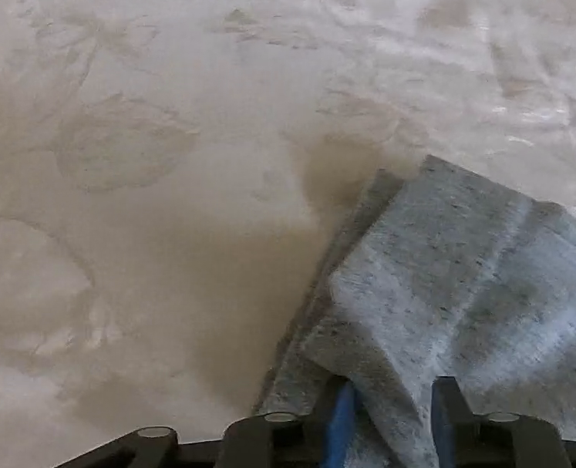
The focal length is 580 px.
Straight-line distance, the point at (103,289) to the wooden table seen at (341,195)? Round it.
No wooden table in view.
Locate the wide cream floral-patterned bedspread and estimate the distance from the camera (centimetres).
(106,69), 24 centimetres
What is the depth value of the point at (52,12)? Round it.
25 centimetres.
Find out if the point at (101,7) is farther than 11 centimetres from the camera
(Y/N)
Y.
